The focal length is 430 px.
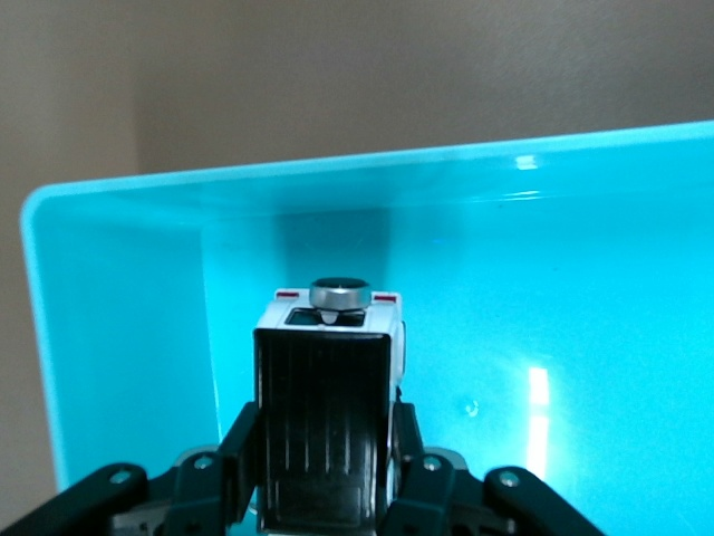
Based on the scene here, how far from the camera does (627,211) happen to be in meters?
0.21

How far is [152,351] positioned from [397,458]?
0.14 metres

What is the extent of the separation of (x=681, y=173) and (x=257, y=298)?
212mm

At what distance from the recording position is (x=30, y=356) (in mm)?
285

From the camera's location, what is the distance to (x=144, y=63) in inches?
9.75

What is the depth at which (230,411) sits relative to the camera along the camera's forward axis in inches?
10.19

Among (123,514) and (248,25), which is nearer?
(123,514)

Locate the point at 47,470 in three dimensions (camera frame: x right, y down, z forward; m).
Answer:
(-0.212, 0.136, 0.291)

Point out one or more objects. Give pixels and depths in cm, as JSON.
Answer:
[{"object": "turquoise bin", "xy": [111, 335], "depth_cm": 18.6}]

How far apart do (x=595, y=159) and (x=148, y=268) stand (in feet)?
0.64

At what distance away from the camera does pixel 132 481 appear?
10.6 centimetres

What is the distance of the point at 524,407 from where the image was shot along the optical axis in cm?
22.6

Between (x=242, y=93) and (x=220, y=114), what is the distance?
0.69 inches

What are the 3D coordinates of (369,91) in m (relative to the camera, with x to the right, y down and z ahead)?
(0.005, -0.093, 0.225)

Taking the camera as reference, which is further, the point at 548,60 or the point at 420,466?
the point at 548,60

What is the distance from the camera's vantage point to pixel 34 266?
156mm

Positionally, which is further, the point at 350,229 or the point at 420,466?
the point at 350,229

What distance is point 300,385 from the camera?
137mm
